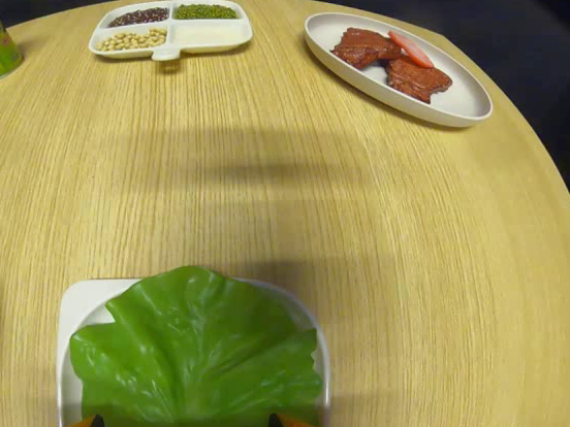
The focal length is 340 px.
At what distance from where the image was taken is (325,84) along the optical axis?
287 mm

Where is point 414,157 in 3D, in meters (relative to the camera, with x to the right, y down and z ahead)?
(0.106, -0.056, 0.258)

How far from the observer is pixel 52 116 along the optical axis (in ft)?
0.749

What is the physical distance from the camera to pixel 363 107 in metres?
0.278

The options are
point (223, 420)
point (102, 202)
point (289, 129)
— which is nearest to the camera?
point (223, 420)

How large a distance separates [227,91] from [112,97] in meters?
0.095

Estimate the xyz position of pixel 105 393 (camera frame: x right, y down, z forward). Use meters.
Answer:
(-0.083, 0.098, 0.123)

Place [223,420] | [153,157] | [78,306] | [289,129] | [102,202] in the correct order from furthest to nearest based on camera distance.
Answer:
[289,129], [153,157], [102,202], [78,306], [223,420]

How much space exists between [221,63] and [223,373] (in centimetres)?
28.7

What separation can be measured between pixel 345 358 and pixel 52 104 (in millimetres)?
317

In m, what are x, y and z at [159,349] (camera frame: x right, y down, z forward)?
(-0.057, 0.072, 0.137)

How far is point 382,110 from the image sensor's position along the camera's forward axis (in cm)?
28.1

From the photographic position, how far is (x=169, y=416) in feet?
0.400

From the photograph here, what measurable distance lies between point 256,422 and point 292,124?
22.4 cm

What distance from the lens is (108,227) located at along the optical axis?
185mm

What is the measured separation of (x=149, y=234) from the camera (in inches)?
7.38

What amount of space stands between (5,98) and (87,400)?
1.075 feet

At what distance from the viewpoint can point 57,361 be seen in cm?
13.7

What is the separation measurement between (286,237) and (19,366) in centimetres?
18.6

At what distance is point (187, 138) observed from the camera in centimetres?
22.9

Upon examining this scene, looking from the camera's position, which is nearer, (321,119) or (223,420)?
(223,420)

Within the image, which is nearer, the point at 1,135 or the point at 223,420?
the point at 223,420
